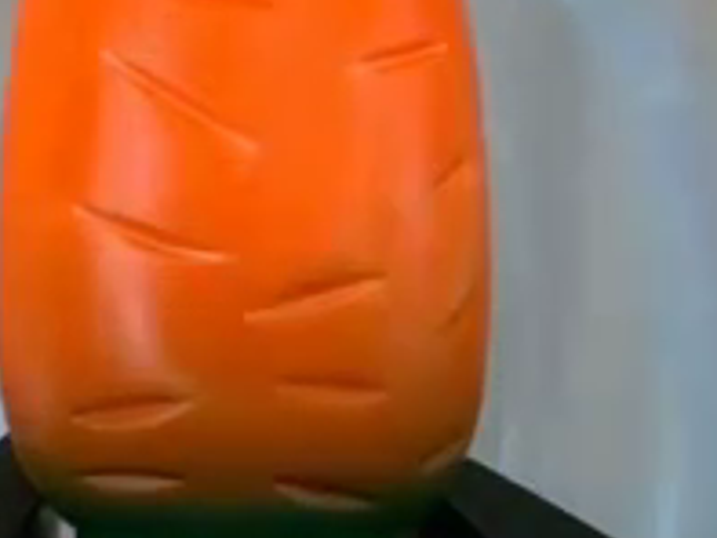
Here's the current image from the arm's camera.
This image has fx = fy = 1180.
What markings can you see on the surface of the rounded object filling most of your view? Short, scattered grooves
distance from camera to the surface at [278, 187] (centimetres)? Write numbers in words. Eight centimetres
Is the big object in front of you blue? No, the big object in front of me is orange.
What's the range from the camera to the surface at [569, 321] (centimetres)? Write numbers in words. Twenty-seven centimetres
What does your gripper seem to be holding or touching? It seems to be touching the large orange object, which sits right between the dark parts at the bottom of the view.
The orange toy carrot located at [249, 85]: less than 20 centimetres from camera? Yes
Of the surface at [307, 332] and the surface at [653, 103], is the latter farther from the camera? Yes
